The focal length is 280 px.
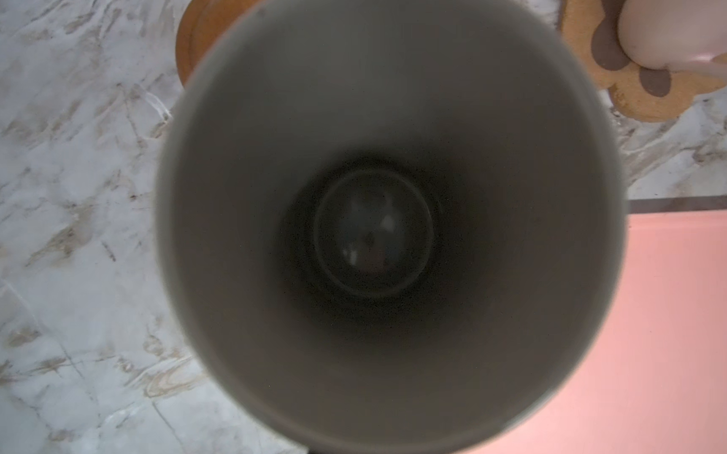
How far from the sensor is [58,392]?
0.701ft

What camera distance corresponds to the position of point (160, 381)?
8.22 inches

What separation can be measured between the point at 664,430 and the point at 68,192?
0.454m

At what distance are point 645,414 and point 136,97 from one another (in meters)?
0.419

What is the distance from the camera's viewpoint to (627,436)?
0.597 feet

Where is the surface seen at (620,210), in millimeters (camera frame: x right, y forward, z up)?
(43, 47, 3)

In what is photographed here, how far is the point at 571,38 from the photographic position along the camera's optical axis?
0.199 metres

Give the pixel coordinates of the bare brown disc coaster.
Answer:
(225, 18)

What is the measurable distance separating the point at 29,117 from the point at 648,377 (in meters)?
0.485

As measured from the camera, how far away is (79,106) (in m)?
0.226

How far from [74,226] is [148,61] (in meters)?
0.131

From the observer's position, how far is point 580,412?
0.607ft

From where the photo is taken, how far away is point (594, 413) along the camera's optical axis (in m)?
0.184

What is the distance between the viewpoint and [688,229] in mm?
187

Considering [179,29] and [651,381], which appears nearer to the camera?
[651,381]

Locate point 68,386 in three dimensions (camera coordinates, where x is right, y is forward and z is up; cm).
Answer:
(-22.3, 21.3, -11.3)

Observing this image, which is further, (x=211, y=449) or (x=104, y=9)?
(x=104, y=9)
